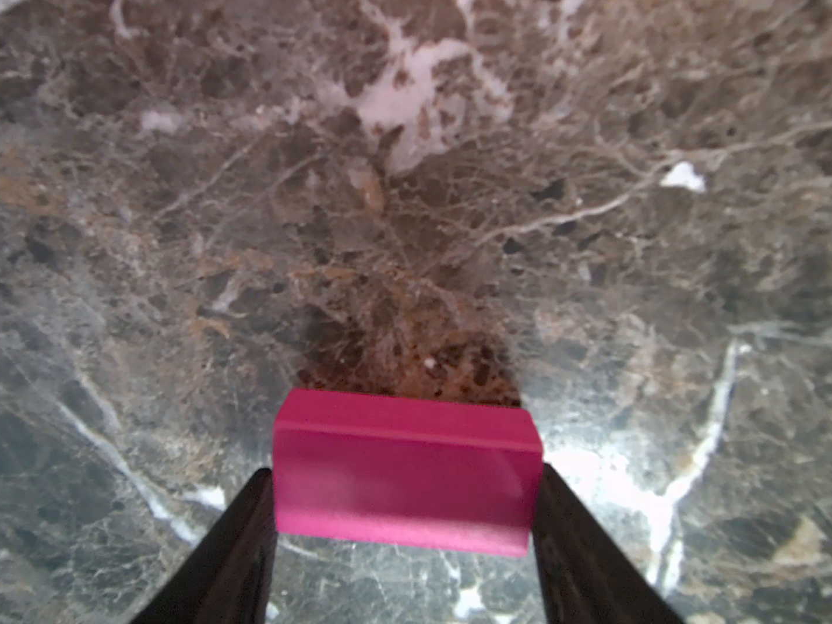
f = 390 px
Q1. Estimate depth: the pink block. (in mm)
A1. About 87 mm from the camera.

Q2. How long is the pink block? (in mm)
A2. Somewhere around 59 mm.

